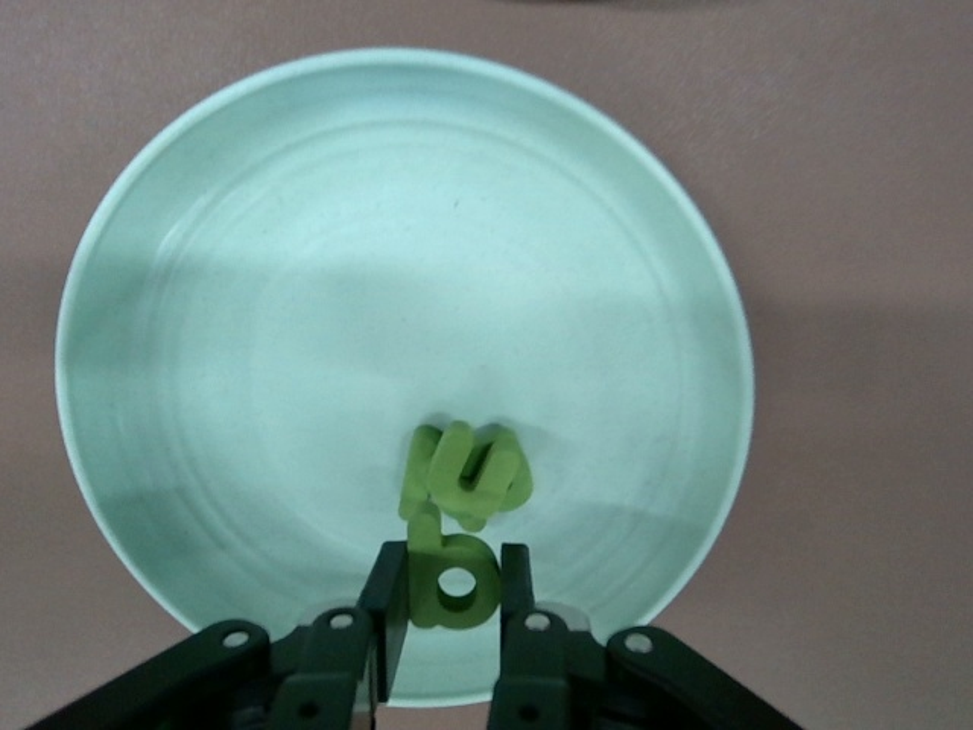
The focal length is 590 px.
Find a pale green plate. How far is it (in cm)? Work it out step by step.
Position in the image: (373, 244)
Edge pixels: (58, 340), (748, 344)
Size in the image = sqrt((748 - 58)^2 + (344 - 340)^2) = 690 px
Physical size: about 18.9 cm
Distance = focal length * physical size / size in the image = 590 * 18.9 / 690 = 16.2 cm
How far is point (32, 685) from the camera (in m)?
0.226
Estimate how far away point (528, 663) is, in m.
0.101
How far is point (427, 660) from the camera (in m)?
0.203
